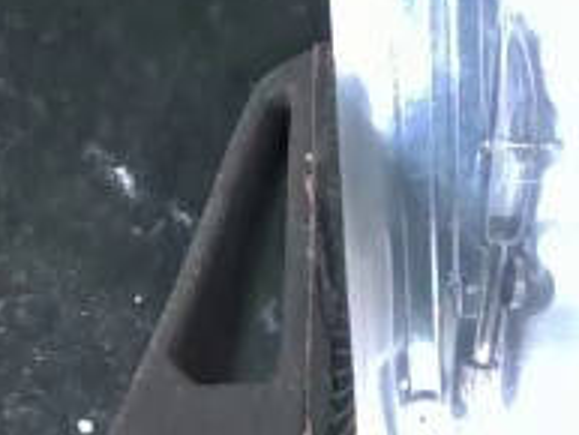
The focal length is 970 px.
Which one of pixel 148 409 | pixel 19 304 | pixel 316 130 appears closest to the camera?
pixel 148 409

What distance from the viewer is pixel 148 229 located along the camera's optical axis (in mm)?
127

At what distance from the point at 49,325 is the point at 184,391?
5.5 centimetres

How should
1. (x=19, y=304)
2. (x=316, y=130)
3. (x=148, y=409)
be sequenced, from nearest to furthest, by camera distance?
(x=148, y=409) < (x=316, y=130) < (x=19, y=304)

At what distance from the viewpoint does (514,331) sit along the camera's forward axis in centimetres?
11.1

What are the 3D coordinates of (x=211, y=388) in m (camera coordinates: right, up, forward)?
(-0.006, -0.013, 0.080)

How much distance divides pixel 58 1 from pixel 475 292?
0.06 meters

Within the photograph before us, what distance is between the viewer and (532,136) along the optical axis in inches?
4.08

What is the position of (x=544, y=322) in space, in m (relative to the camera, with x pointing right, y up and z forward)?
(0.029, -0.012, 0.110)

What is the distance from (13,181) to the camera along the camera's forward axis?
126 millimetres

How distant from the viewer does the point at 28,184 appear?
126 mm

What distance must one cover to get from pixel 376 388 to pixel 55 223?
0.05 meters

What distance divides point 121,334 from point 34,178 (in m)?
0.02

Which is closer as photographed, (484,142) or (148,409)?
(148,409)

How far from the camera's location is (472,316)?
110 mm

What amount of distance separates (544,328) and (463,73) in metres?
0.03

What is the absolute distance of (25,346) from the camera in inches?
5.18

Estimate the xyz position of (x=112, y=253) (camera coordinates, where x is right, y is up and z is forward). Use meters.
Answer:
(-0.022, -0.004, 0.128)

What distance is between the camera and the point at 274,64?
4.73 inches

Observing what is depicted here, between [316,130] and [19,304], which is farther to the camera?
[19,304]

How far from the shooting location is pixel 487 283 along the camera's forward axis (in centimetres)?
10.9

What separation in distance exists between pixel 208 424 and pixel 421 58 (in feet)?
0.15

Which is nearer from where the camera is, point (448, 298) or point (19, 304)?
point (448, 298)
